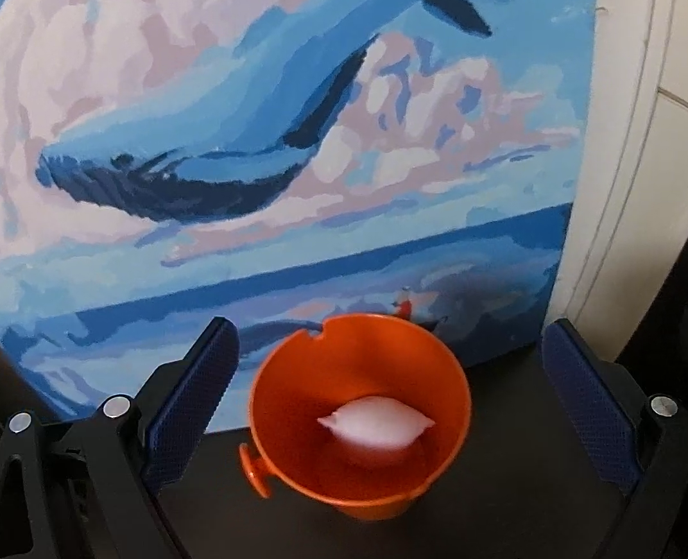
Tell me: pixel (543, 469) or pixel (185, 154), which is nearer the camera?
pixel (185, 154)
Could you estimate how far pixel (611, 103) is from the camera? [cm]
25.5
distance pixel (461, 233) and pixel (356, 334)
[cm]
9.9
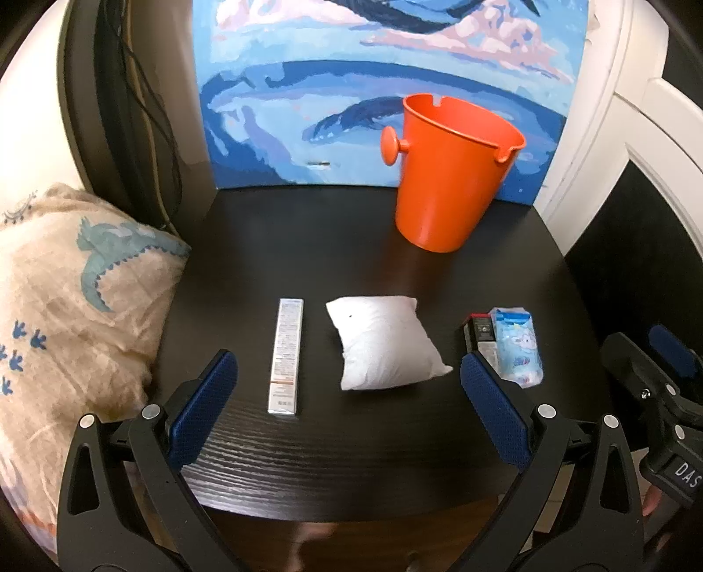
Tell me: pixel (460, 155) or pixel (374, 196), which is nearer the camera?
pixel (460, 155)
Could you estimate how far pixel (418, 415) is from the camera? [cm]
19.0
distance pixel (418, 415) and pixel (374, 196)
[cm]
26.1
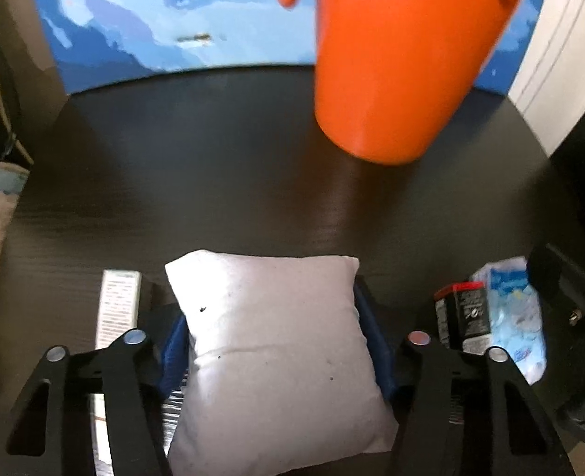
Tell me: pixel (126, 329) or pixel (330, 199), which is nearer the camera?
pixel (126, 329)
Could you estimate how far pixel (144, 116) is from the camera? [cm]
18.5
distance pixel (144, 116) and pixel (206, 153)
[cm]
7.2
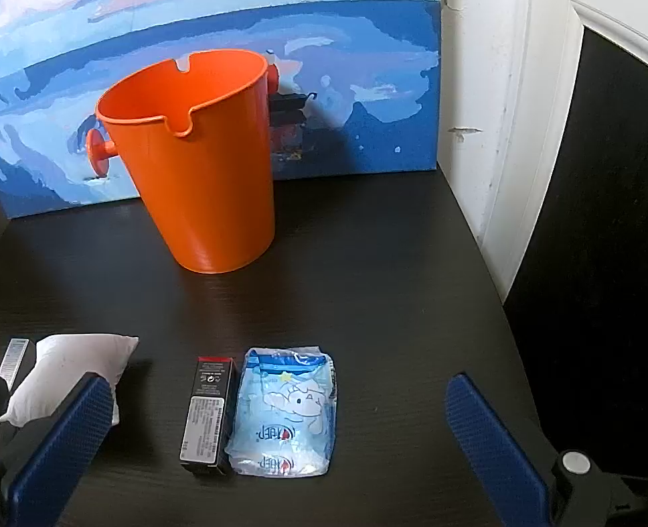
Tell me: pixel (523, 450) or pixel (153, 271), which is nearer the camera?
pixel (523, 450)
Could you estimate how far pixel (362, 410) is from the camera? [cm]
23.4
distance pixel (61, 246) and pixel (578, 47)
[cm]
50.5
